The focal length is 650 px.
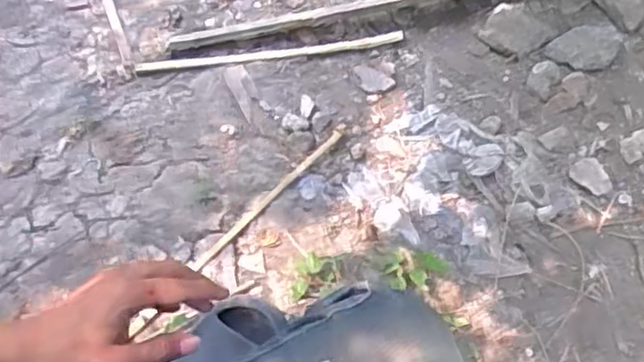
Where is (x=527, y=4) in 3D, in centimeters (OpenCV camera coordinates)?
(37.5, -32.2, 118.6)

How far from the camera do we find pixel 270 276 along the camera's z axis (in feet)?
3.144

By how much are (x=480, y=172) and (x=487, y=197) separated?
50 millimetres

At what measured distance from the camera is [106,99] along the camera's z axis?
1171 mm

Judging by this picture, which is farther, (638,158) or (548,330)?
(638,158)

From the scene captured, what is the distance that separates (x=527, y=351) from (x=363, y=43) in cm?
62.7

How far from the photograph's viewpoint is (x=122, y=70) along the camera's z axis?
120.6 cm

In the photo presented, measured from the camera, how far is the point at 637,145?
1063 millimetres

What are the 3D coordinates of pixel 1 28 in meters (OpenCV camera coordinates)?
(-0.634, -0.302, 1.283)

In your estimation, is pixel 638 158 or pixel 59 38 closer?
pixel 638 158

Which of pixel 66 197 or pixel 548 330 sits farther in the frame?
pixel 66 197

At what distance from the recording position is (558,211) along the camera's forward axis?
101.8 cm

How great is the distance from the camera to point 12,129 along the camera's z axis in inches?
43.97

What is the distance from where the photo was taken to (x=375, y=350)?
1.452 feet

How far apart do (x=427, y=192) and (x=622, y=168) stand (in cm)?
31.6

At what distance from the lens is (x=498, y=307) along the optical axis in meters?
0.931

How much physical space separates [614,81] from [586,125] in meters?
0.097

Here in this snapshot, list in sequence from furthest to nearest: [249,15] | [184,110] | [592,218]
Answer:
[249,15]
[184,110]
[592,218]

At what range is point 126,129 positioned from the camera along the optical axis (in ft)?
3.700

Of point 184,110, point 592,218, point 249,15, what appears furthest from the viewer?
point 249,15

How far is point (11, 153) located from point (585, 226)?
3.085 feet

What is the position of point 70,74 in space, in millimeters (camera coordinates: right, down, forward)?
(-467, -198, 1204)

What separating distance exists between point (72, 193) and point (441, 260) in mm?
595
